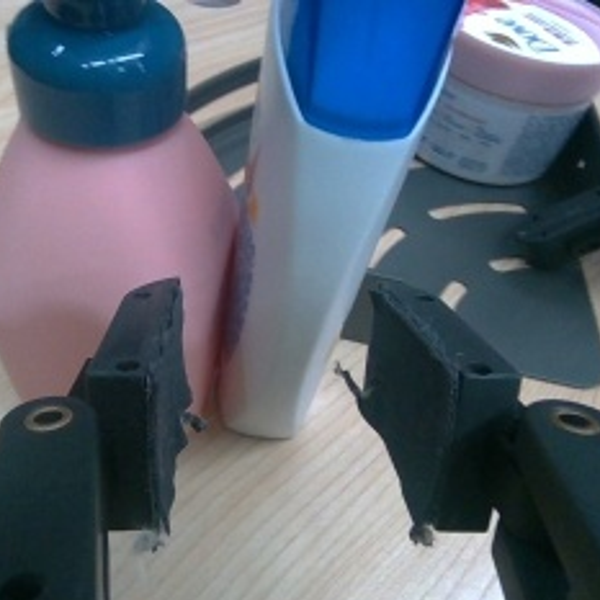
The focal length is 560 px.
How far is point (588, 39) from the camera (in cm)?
26.9
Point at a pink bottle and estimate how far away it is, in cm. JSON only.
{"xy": [114, 207], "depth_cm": 13.2}
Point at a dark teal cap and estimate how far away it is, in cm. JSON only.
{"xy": [96, 50], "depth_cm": 11.3}
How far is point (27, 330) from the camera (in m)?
0.155
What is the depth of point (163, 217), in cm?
13.8
